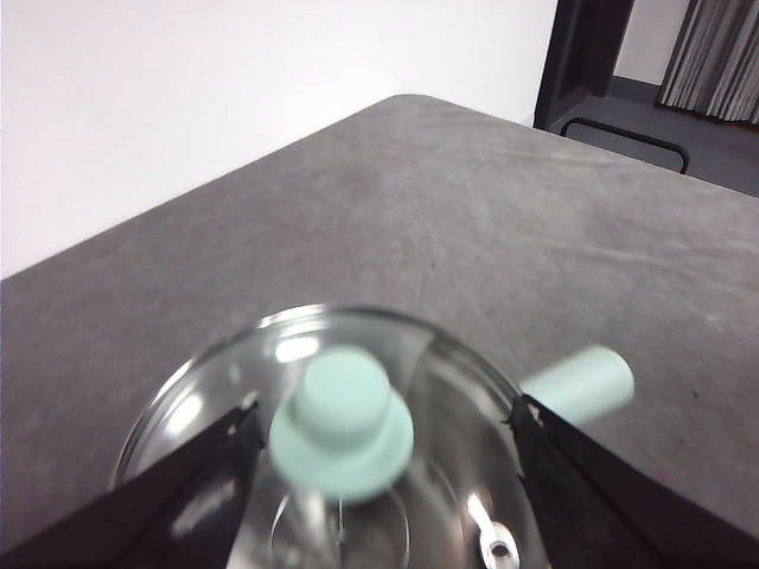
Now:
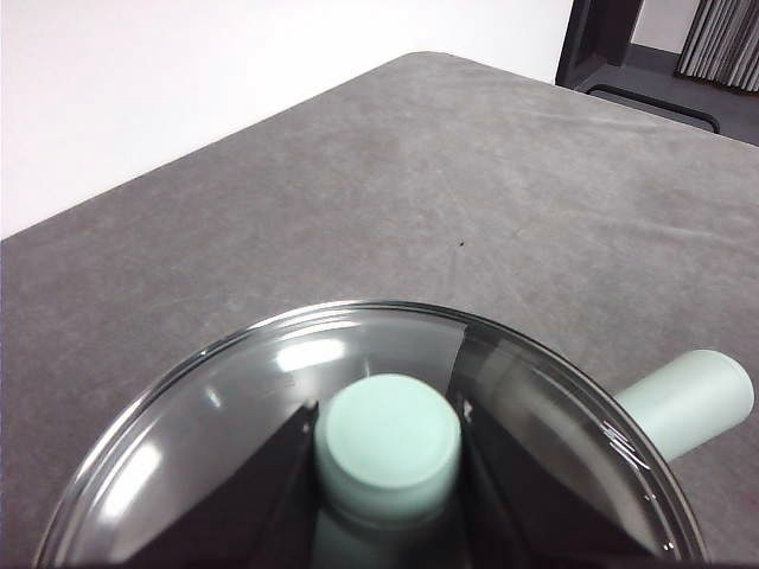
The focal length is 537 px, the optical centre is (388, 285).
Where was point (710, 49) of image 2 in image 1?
[689, 80]
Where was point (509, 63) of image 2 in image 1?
[488, 100]
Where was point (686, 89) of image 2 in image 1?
[666, 119]
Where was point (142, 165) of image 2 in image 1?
[156, 198]
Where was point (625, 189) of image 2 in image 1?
[578, 218]
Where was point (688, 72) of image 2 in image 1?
[668, 103]
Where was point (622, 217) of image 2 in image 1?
[572, 243]
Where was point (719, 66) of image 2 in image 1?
[698, 97]
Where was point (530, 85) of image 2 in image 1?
[501, 125]
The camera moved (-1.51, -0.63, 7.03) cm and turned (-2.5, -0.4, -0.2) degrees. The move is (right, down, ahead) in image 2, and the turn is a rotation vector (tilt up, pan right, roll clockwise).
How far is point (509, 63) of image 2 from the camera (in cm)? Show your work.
In image 1: (488, 100)
Lens distortion: small
With the camera's turn undone = (488, 100) rotated by (2.5, 0.4, 0.2) degrees = (494, 73)
Parallax in x = 494 - 509 = -15 px
Pixels from centre = 494 - 388 = 106 px
Depth = (focal length × move right - pixels from centre × move ahead) / parallax = (537 × (-1.51) - 106 × 7.03) / (-15) = (-810.87 - 745.18) / (-15) = -1556.05 / (-15) = 103.7 cm
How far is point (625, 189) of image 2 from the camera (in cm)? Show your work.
In image 1: (578, 218)
Lens distortion: small
With the camera's turn undone = (578, 218) rotated by (2.5, 0.4, 0.2) degrees = (584, 195)
Parallax in x = 584 - 625 = -41 px
Pixels from centre = 584 - 388 = 196 px
Depth = (focal length × move right - pixels from centre × move ahead) / parallax = (537 × (-1.51) - 196 × 7.03) / (-41) = (-810.87 - 1377.88) / (-41) = -2188.75 / (-41) = 53.4 cm
